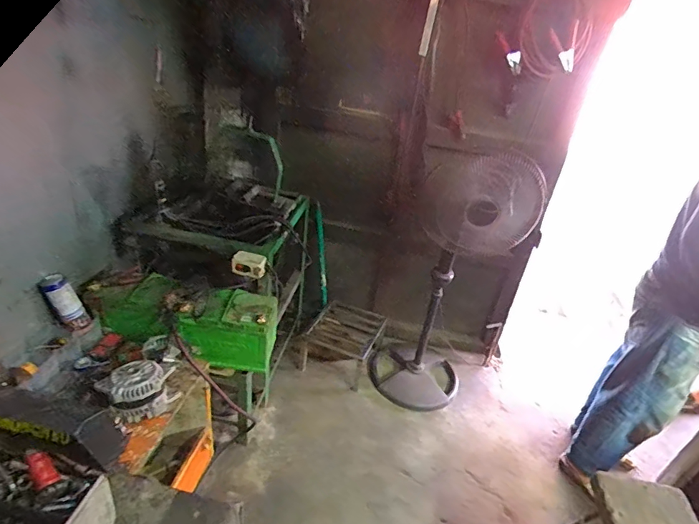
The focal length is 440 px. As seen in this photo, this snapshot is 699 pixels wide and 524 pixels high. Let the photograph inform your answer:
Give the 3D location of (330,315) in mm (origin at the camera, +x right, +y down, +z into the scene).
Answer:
(-97, 273, 2225)

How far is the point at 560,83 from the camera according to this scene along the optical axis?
1539mm

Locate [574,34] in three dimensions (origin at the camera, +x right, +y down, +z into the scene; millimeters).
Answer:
(741, -753, 1436)

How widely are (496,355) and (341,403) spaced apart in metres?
0.944

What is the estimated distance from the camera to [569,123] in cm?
166.4

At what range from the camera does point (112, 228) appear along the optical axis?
4.997 ft

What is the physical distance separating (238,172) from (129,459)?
1339 millimetres

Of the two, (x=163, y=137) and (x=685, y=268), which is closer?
(x=163, y=137)

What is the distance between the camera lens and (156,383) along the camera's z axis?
1.161 m

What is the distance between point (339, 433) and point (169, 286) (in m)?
0.961

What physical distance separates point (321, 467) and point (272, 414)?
0.318 m

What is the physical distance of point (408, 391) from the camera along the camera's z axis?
207.2cm

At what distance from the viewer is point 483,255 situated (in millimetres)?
1948

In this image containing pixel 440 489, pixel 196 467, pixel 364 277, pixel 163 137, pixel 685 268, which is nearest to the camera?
pixel 163 137

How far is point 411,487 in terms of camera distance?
171.9 cm

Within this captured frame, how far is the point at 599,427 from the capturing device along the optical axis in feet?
5.384

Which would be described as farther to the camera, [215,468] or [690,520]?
[215,468]

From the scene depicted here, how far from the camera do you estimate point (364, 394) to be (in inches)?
80.21

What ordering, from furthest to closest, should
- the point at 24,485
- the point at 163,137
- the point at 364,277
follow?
the point at 364,277 → the point at 163,137 → the point at 24,485

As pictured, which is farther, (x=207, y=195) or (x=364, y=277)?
(x=364, y=277)

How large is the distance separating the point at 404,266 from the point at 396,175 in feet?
1.491

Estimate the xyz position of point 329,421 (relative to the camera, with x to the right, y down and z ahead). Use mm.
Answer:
(-92, 720, 1957)

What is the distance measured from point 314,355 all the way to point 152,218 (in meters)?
1.050
